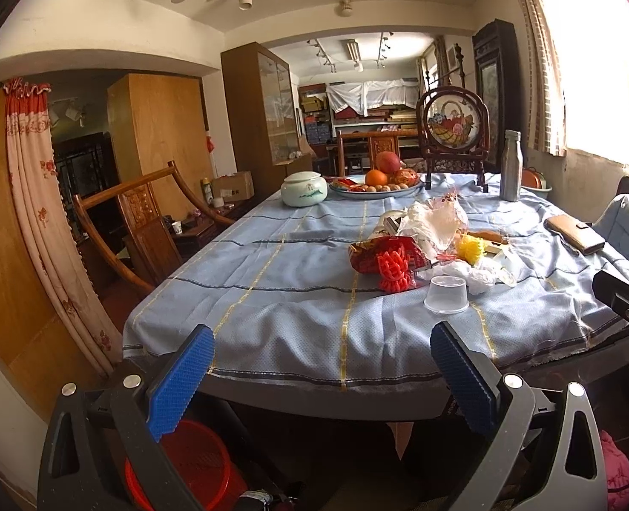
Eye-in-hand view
Question: How far is the ceramic jar at (303, 188) from the red snack bag at (380, 256)? Answer in a sentence.
Answer: That's roughly 45.6 cm.

Question: What's the camera's distance to pixel (128, 133)? Tell me briefly.
Answer: 153.2 cm.

Question: Depth to the ceramic jar at (303, 188), please. Tell me briefly.
Answer: Somewhere near 70.7 cm.

Question: Which is closer: the red snack bag at (380, 256), the fruit plate at (376, 183)? Answer in a sentence.
Answer: I'd say the red snack bag.

Question: Tell me the distance from the viewpoint to the wooden chair at (139, 217). Tell me briefly.
Answer: Roughly 82.5 cm.

